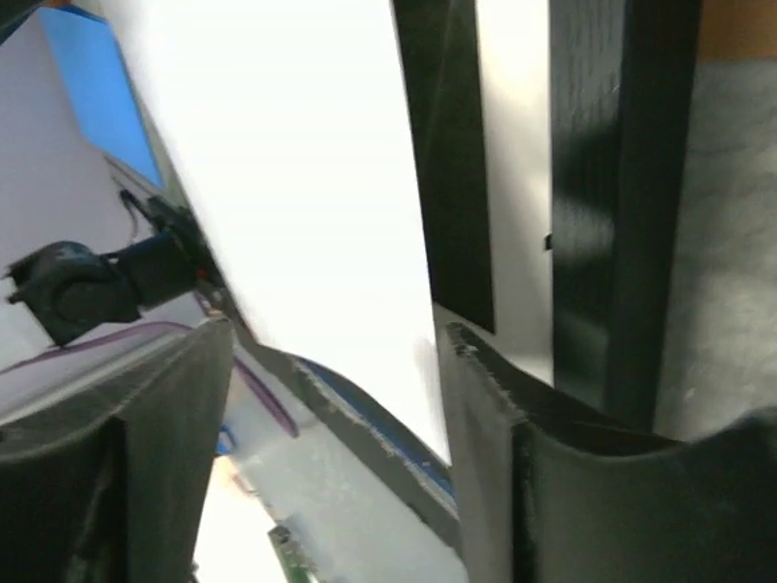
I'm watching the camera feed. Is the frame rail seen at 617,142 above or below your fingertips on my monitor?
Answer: In the image, the frame rail seen at 617,142 is above the fingertips.
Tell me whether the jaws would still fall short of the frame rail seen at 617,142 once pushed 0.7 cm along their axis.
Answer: Yes.
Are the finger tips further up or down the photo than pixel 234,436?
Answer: In the photo, the finger tips appear further up.
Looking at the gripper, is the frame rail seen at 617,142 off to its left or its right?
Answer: Right, that's it.
